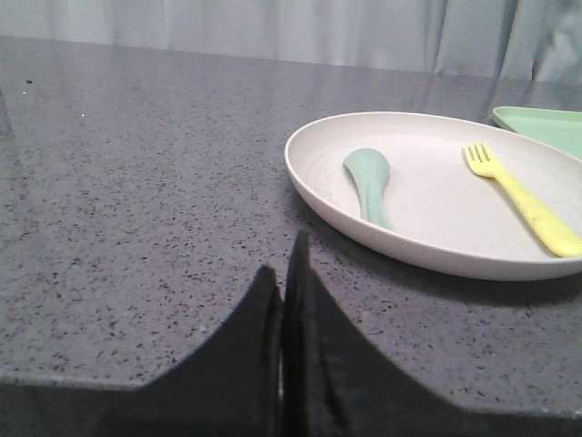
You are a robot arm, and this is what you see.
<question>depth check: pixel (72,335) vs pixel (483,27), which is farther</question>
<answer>pixel (483,27)</answer>
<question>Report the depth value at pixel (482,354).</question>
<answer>0.20 meters</answer>
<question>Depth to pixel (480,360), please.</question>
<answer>0.19 meters</answer>
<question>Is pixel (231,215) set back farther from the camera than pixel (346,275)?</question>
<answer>yes</answer>
